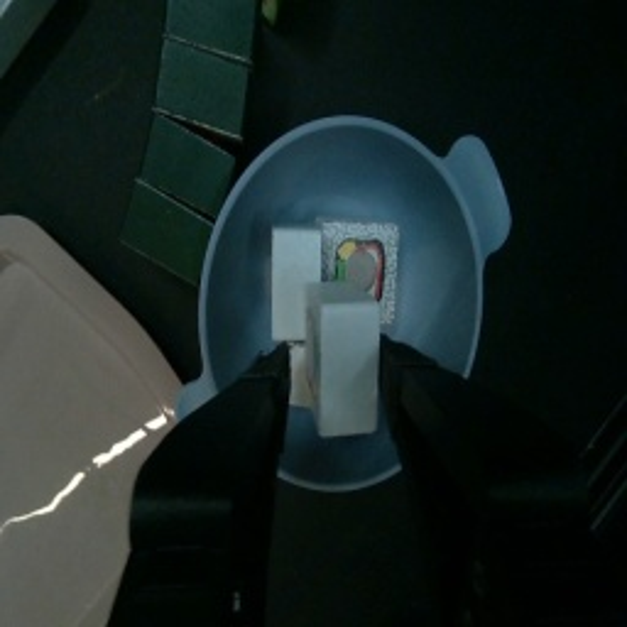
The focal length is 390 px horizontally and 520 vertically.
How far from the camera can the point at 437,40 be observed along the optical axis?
202mm

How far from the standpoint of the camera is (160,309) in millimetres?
207

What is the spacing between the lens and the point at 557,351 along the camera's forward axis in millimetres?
233

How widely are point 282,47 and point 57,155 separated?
4.80 inches

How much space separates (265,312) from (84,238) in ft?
0.324

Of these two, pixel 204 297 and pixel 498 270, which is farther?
pixel 498 270

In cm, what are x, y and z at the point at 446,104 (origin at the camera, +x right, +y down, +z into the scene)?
(7.1, -8.4, 20.7)

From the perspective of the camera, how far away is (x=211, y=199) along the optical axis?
0.171m

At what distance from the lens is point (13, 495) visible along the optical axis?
0.206 m

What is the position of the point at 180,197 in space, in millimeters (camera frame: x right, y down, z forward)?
(-60, -38, 170)

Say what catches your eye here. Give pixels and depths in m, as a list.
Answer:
- pink tray (74,417): 0.204 m
- bowl (451,295): 0.183 m

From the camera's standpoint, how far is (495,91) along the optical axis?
20.9 centimetres

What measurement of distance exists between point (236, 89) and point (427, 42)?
0.349 feet

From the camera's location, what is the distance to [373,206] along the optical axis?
0.196m

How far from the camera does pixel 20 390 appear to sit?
0.655 ft

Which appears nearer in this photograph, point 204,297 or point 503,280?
point 204,297

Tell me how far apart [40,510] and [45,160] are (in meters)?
0.141
